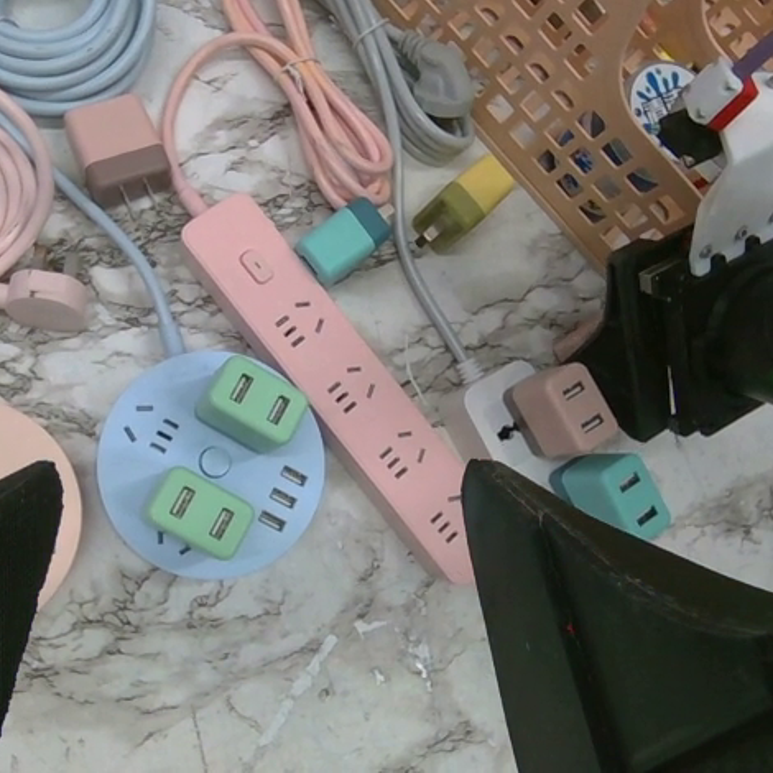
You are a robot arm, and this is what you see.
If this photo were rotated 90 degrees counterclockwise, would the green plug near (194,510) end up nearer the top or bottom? bottom
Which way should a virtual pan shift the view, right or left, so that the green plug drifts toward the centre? left
